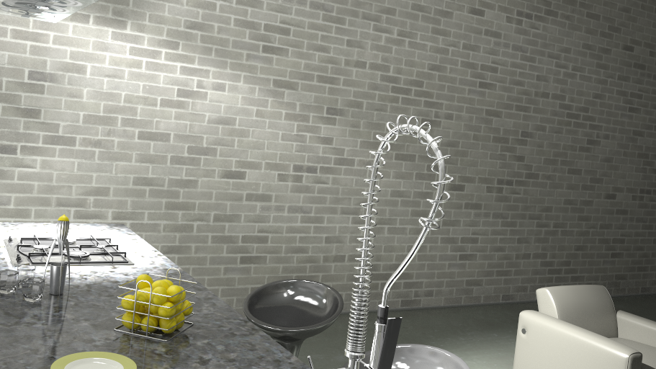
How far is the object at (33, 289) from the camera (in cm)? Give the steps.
Edge pixels: (32, 276), (32, 302)
Actual size ≈ 8.9 cm
Size in the image = 302 − 276 = 26 px
Focal length ≈ 640 px
Distance = focal length × actual size ÷ size in the image = 640 × 8.9 ÷ 26 = 219.1 cm
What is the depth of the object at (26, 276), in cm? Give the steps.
Edge pixels: (26, 264), (26, 286)
Actual size ≈ 8.1 cm
Size in the image = 286 − 264 = 22 px
Distance = focal length × actual size ÷ size in the image = 640 × 8.1 ÷ 22 = 235.6 cm
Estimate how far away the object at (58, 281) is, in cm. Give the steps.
Edge pixels: (58, 263), (57, 295)
Actual size ≈ 11.6 cm
Size in the image = √((58 − 57)² + (295 − 263)²) = 32 px
Distance = focal length × actual size ÷ size in the image = 640 × 11.6 ÷ 32 = 232.0 cm
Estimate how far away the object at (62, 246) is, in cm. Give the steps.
Edge pixels: (61, 215), (54, 295)
Actual size ≈ 28.8 cm
Size in the image = √((61 − 54)² + (295 − 215)²) = 80 px
Distance = focal length × actual size ÷ size in the image = 640 × 28.8 ÷ 80 = 230.4 cm
